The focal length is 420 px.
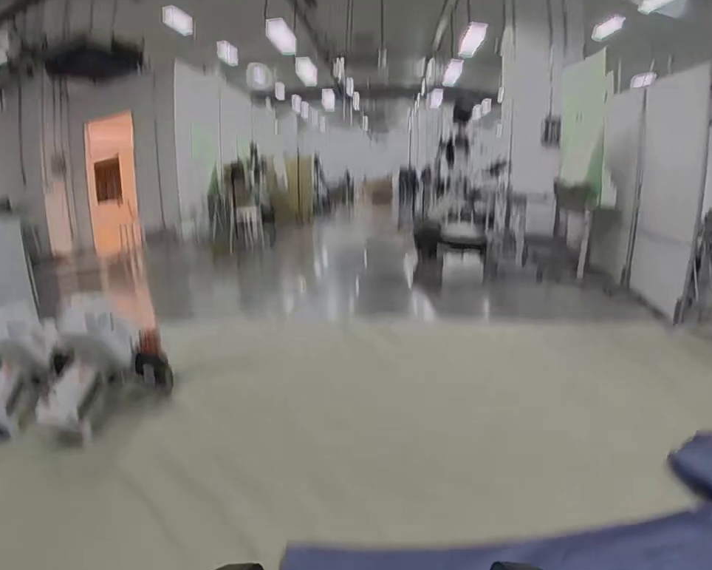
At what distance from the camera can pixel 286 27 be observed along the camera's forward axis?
6.565m

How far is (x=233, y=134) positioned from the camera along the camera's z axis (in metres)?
6.812

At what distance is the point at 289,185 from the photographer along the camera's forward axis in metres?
6.978

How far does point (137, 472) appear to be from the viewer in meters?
0.418

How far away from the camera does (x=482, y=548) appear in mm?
301

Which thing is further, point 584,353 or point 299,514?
point 584,353

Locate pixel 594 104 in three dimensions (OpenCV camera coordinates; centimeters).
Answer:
(210.3, -177.8, 328.9)

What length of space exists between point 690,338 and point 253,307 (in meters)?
2.656

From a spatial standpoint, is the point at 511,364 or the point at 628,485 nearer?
the point at 628,485

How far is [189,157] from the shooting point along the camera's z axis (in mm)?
6452

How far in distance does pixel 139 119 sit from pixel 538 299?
6.573 meters

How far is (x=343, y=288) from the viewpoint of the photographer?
332.1 cm

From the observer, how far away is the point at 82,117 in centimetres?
610.4

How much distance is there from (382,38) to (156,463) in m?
7.760

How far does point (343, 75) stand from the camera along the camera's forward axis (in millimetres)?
6837

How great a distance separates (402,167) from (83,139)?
5.500 m

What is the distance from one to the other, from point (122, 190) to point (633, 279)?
722.9cm

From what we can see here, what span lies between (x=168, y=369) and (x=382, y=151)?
6.723 m

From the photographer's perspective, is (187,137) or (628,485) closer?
(628,485)

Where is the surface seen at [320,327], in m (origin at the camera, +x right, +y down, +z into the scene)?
(-0.075, 0.088, 0.873)

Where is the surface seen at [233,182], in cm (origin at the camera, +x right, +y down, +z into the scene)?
(-178.9, -157.1, 603.2)

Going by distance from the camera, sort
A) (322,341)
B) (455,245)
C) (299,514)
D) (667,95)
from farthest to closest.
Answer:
1. (455,245)
2. (667,95)
3. (322,341)
4. (299,514)

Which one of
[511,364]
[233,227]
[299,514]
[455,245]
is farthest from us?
[233,227]
